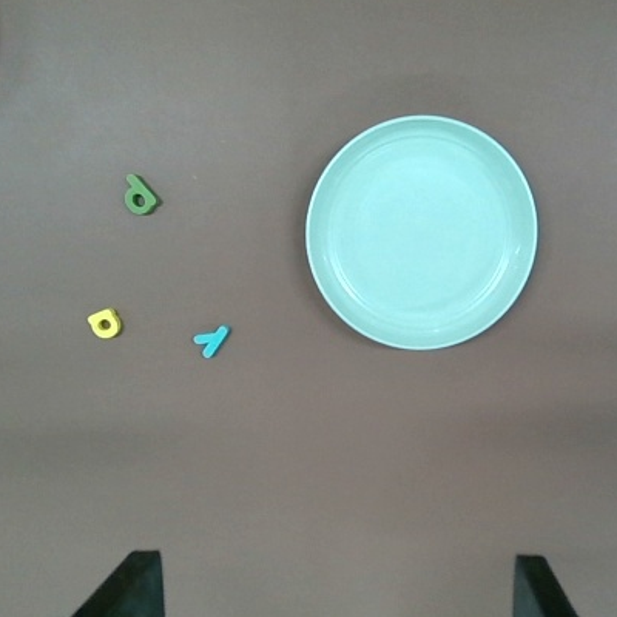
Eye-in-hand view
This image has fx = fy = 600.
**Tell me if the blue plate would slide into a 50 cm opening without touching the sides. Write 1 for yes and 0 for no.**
1

